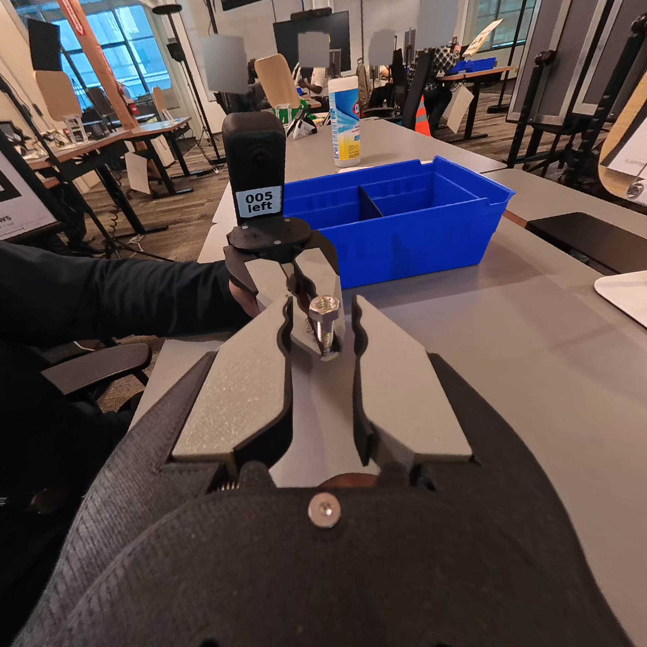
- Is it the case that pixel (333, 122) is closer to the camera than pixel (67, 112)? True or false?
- true
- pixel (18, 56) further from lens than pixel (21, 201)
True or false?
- true
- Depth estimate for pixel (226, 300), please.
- ~13.1 in
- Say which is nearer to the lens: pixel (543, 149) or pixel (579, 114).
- pixel (579, 114)
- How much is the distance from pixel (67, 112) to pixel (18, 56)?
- ~132.4 in
